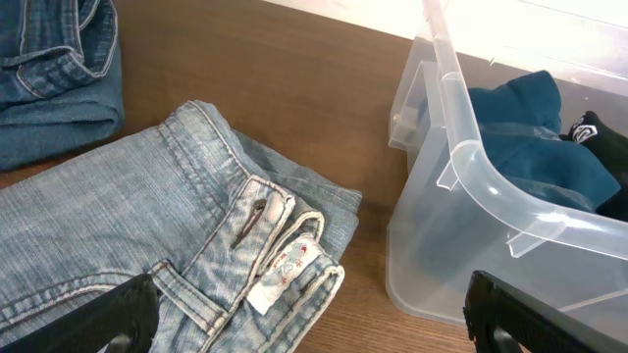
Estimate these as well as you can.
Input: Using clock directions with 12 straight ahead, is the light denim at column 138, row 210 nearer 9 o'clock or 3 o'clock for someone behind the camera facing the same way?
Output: 9 o'clock
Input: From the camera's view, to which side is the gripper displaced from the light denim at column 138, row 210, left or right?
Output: Right
